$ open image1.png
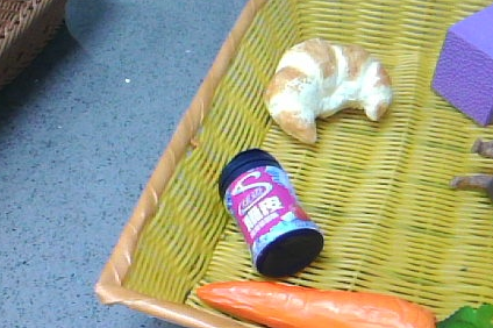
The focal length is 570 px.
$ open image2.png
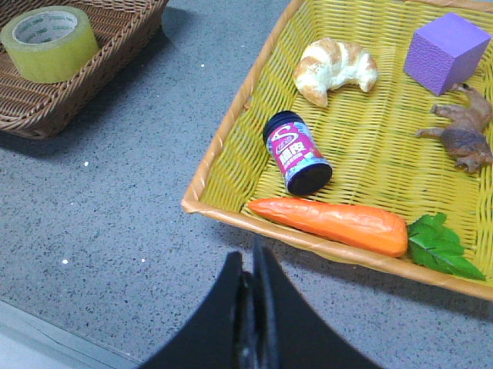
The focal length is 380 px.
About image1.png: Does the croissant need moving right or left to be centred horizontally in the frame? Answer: left
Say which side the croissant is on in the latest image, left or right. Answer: right
